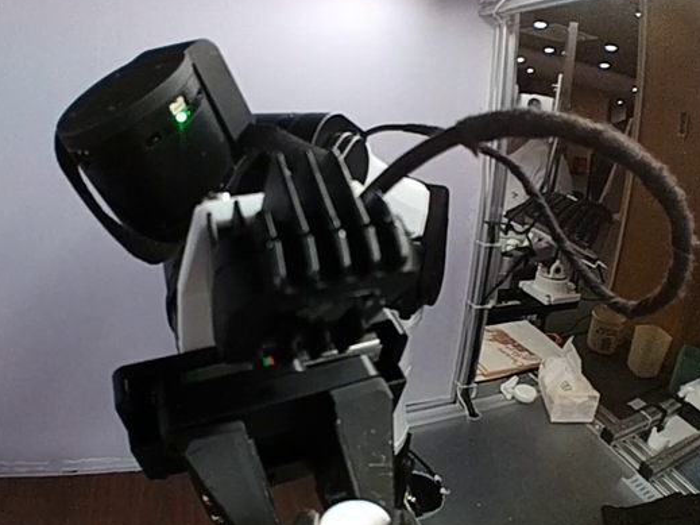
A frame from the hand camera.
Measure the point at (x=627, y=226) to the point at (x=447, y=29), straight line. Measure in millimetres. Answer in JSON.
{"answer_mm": 2529}
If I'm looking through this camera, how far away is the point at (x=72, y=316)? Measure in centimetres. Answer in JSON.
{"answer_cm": 59.3}
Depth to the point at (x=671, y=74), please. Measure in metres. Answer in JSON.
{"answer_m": 2.114}
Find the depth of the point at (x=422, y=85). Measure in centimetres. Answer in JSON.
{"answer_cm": 64.7}
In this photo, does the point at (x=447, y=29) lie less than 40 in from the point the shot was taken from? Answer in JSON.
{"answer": true}
